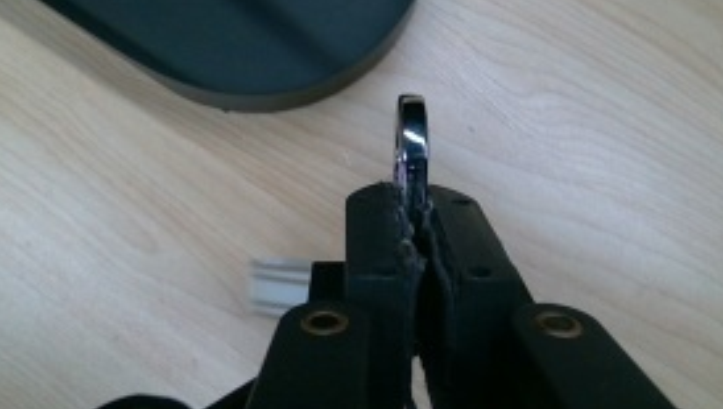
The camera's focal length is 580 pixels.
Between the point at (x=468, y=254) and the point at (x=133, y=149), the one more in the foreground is the point at (x=468, y=254).
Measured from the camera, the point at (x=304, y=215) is 0.251 metres away.
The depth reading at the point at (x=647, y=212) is 0.259 metres.
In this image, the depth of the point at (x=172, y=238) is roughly 0.247 metres.
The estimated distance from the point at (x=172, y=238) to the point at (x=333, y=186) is 0.073 metres.
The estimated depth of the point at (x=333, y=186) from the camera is 0.253 metres.
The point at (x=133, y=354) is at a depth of 0.242 metres.
